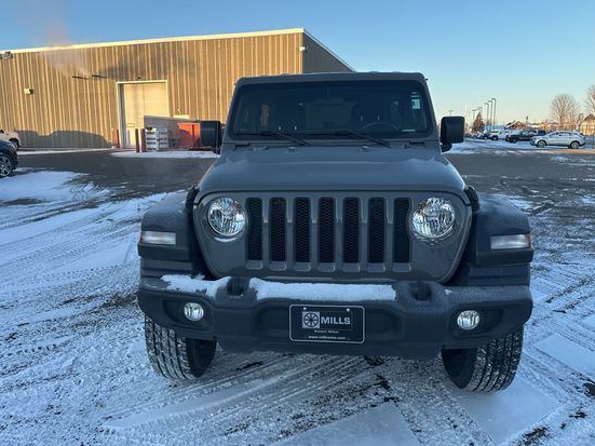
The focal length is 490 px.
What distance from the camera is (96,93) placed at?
38170mm

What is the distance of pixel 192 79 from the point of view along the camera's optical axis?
35.8 meters

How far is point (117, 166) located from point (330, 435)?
18.1 metres

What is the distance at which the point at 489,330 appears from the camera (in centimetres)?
246

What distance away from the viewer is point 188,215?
268 centimetres

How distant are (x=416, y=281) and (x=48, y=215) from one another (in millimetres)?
7920

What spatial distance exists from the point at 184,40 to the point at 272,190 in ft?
120

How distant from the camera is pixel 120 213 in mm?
8774

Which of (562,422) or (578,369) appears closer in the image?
(562,422)

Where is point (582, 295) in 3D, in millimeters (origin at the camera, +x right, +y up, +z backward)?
(2657, -675, -4702)

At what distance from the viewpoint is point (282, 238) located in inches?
101

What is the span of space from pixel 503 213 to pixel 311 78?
1927mm

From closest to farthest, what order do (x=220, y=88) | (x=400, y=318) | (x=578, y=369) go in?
(x=400, y=318), (x=578, y=369), (x=220, y=88)

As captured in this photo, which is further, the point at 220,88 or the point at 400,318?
the point at 220,88

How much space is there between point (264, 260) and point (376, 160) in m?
0.91

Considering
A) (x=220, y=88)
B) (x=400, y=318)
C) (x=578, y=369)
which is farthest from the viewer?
(x=220, y=88)

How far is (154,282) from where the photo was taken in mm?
2591

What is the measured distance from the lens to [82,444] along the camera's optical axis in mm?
2475

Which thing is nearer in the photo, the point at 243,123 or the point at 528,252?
the point at 528,252

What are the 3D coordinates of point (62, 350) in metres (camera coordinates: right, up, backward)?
(-1.70, -0.92, -3.48)

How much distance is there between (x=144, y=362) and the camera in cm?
333

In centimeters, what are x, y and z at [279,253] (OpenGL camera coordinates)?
(-10, -16, -258)

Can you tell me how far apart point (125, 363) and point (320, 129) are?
2.16m
